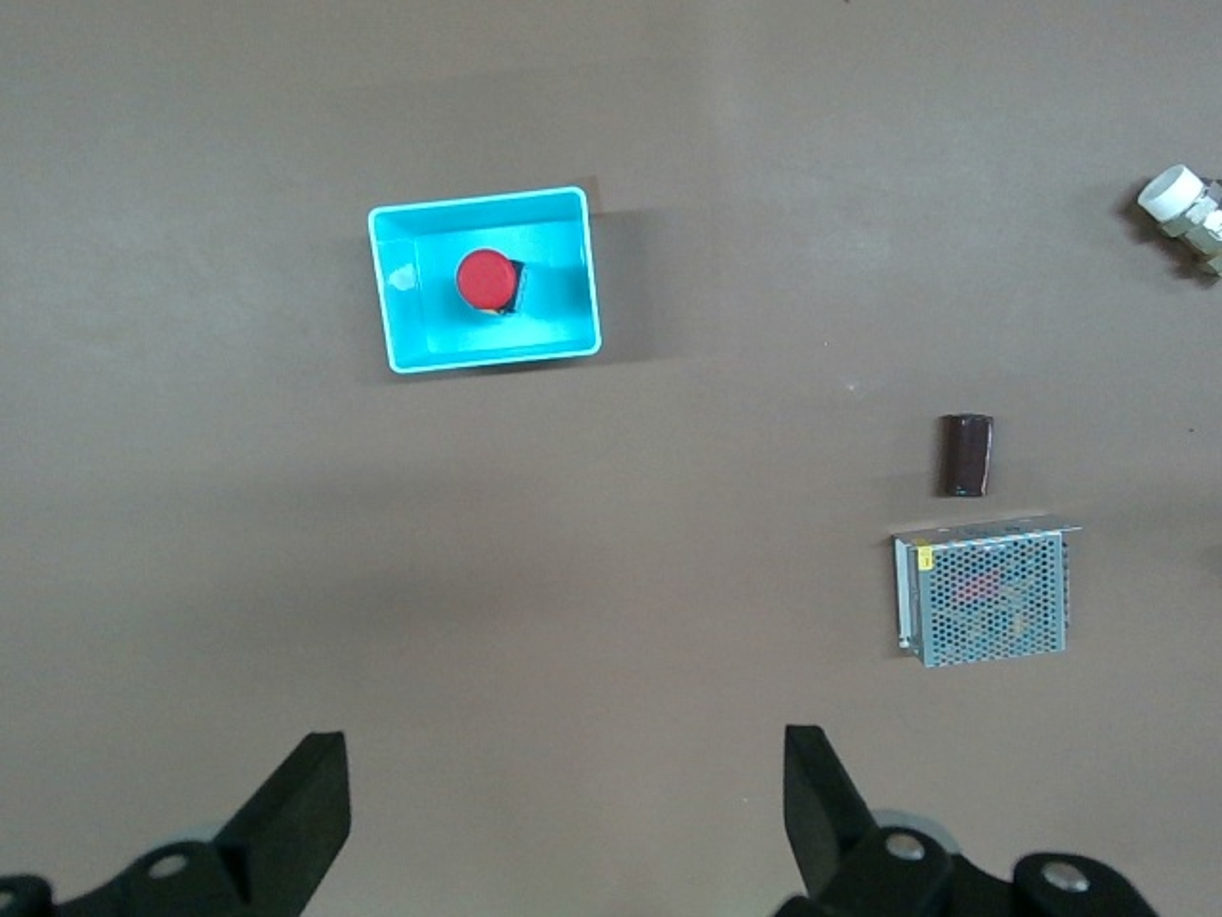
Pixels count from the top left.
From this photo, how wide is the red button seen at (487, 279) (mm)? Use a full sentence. The red button seen at (487, 279) is approximately 41 millimeters in width.
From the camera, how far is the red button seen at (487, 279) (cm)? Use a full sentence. From where the picture was taken, the red button seen at (487, 279) is about 48.1 centimeters away.
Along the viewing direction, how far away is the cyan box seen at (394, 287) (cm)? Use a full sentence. In camera coordinates, the cyan box seen at (394, 287) has a depth of 50.8 centimeters.
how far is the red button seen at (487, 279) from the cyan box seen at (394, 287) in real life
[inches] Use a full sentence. In the real scene, the cyan box seen at (394, 287) and the red button seen at (487, 279) are separated by 2.9 inches, point to point.
